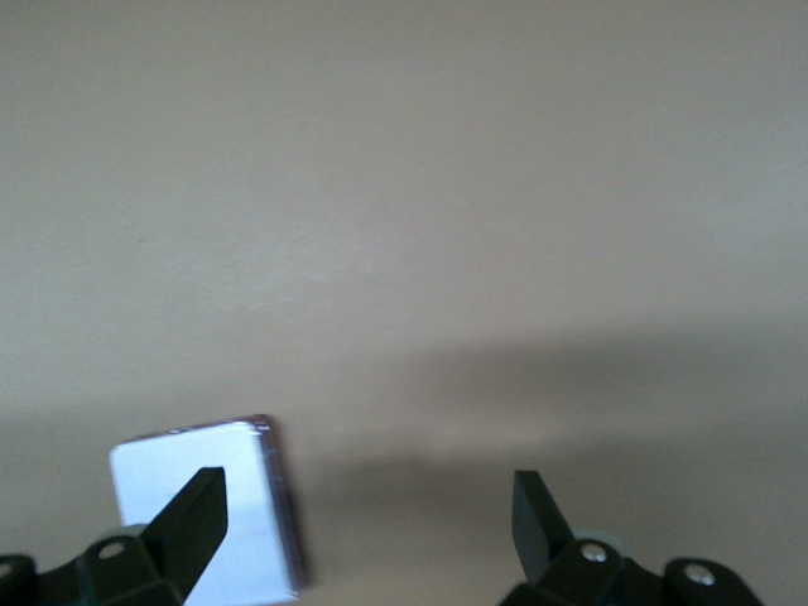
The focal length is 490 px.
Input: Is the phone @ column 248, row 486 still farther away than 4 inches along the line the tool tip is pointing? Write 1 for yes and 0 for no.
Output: 0
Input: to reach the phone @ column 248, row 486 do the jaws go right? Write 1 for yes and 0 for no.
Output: 0
